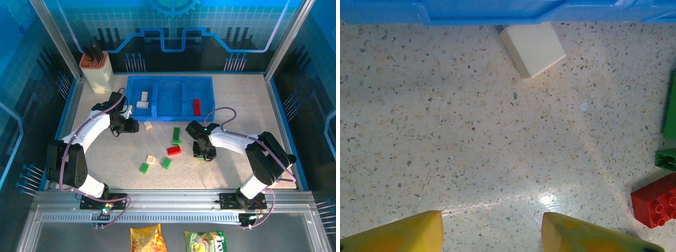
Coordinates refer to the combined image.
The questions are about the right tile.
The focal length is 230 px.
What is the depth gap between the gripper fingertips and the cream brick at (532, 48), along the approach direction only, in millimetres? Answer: Approx. 102 millimetres.
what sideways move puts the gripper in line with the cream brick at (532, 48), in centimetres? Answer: 2.7 centimetres right.
